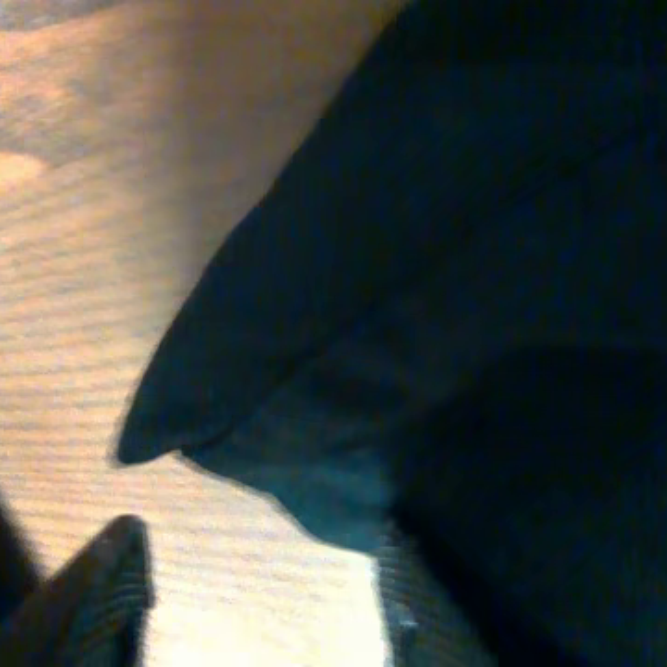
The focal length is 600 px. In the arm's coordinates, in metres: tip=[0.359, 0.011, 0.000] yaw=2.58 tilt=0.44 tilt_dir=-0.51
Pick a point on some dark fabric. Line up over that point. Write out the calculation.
Dark fabric: pixel (506, 341)
Going straight down, the gripper lands at: (281, 516)
Gap right in the image ≈ 0.028 m
Gap up in the image ≈ 0.040 m
Image right, in the arm's axes = (cos(yaw), sin(yaw)) = (cos(2.58), sin(2.58)) = (-0.846, 0.533)
Image up, in the arm's axes = (-sin(yaw), cos(yaw)) = (-0.533, -0.846)
Move = gap right × image right + gap up × image up = 0.028 × (-0.846, 0.533) + 0.040 × (-0.533, -0.846) = (-0.045, -0.019) m
Target = tip + move = (0.359, 0.011) + (-0.045, -0.019) = (0.314, -0.008) m
Length of the move = √((-0.045)² + (-0.019)²) = 0.049 m
Lined up already (within 0.02 m)? 0.049 ≥ 0.02, so no
